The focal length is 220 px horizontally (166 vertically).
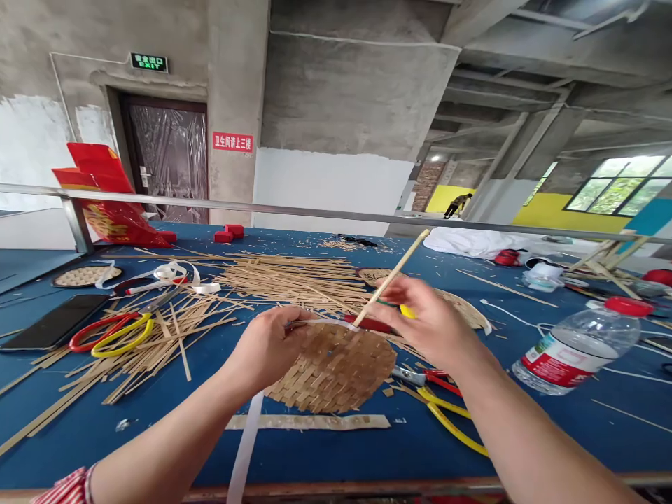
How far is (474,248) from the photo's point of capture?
1.394 m

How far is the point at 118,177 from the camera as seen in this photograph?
1.787 ft

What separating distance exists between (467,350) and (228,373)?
0.202 metres

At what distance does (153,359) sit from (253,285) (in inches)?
12.11

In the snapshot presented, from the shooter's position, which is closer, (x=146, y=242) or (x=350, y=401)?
(x=350, y=401)

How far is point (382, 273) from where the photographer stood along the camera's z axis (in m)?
0.841

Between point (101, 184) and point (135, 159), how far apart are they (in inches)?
108.60

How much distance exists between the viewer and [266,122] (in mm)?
2456

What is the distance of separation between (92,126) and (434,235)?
11.240 ft

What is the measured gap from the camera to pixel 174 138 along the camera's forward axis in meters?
2.185

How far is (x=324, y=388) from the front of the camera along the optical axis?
0.287 m

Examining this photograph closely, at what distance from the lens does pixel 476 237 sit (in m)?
1.390

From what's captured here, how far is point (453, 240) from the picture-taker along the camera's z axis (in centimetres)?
142.3

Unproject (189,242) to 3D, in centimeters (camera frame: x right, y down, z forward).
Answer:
(-61.6, -5.2, 81.9)

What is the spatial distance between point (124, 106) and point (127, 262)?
9.601 feet

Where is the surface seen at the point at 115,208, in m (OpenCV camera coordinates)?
(-0.679, -0.185, 0.542)

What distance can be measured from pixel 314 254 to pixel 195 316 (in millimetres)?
596

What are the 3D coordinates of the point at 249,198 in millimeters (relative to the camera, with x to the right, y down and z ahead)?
(-1028, -857, 2452)

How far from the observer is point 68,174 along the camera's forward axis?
451mm
